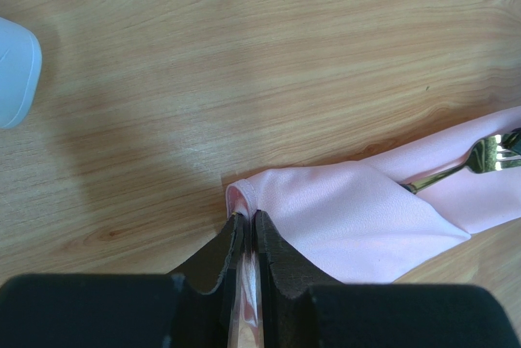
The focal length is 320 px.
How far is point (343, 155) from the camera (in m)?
0.18
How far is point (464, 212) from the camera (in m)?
0.21
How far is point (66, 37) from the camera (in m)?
0.11
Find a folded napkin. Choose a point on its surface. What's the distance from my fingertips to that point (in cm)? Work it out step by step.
Where the fingertips would meet: pixel (249, 218), depth ~ 14.9 cm
Folded napkin: pixel (345, 218), depth ~ 16.3 cm
Forward = object depth - fingertip depth = 16.3 - 14.9 = 1.4 cm
Right of the fingertips ~ 4.9 cm
Down from the fingertips ~ 0.2 cm
Straight-line distance = sqrt(forward**2 + right**2 + down**2) = sqrt(1.4**2 + 4.9**2 + 0.2**2) = 5.1 cm
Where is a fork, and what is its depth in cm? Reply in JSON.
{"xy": [481, 156], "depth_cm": 20.3}
